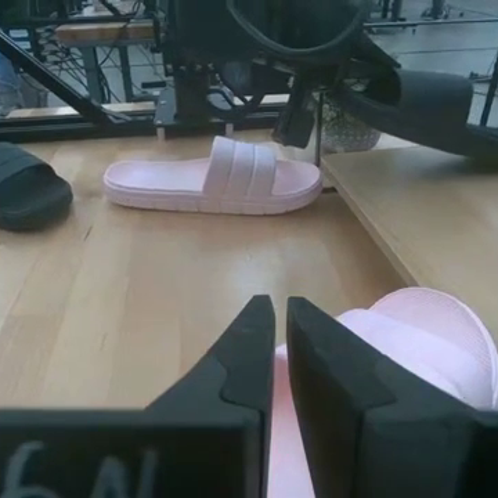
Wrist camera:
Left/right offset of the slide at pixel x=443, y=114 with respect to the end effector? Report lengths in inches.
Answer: Maybe 7.1 in right.
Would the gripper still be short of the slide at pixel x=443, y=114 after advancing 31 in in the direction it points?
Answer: no
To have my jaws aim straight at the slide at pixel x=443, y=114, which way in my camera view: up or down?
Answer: Camera frame says up.
